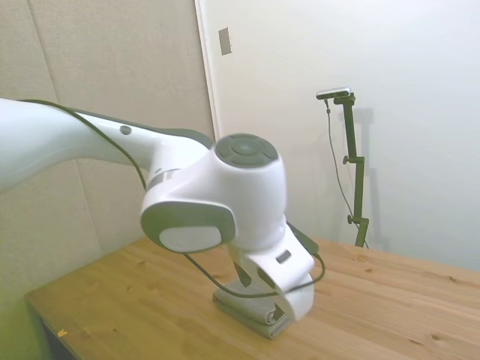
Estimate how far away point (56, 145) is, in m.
0.327
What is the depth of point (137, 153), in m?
0.399
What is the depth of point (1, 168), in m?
0.277
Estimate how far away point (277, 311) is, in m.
0.484
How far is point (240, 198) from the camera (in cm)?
31.1
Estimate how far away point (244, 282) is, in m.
0.558
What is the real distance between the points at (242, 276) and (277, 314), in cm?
9.1
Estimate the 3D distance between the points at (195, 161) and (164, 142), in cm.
6.4
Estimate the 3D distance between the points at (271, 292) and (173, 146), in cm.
25.8
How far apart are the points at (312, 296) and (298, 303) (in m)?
0.027
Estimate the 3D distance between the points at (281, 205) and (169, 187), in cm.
12.8
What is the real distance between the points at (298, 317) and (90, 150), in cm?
35.4
